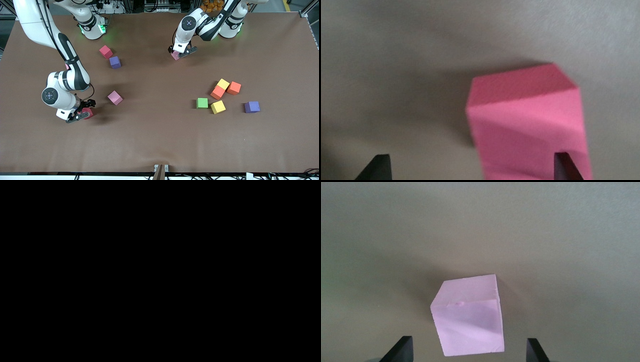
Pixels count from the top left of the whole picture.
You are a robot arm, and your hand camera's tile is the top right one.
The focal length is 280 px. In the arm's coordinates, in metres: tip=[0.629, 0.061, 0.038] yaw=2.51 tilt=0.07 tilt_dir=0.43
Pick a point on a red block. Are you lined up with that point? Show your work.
Red block: pixel (529, 130)
Spot straight below the gripper: (478, 126)
Offset right in the image ~ 0.031 m
Offset up in the image ~ 0.024 m
Image right, in the arm's axes = (cos(yaw), sin(yaw)) = (cos(2.51), sin(2.51)) = (-0.807, 0.590)
Image up, in the arm's axes = (-sin(yaw), cos(yaw)) = (-0.590, -0.807)
Move = offset right * image right + offset up * image up = 0.031 * (-0.807, 0.590) + 0.024 * (-0.590, -0.807) = (-0.039, -0.001) m
Target = tip + move = (0.629, 0.061) + (-0.039, -0.001) = (0.590, 0.060) m
Distance to move = sqrt((-0.039)**2 + (-0.001)**2) = 0.039 m
Lined up (within 0.02 m)? 0.039 >= 0.02, so no
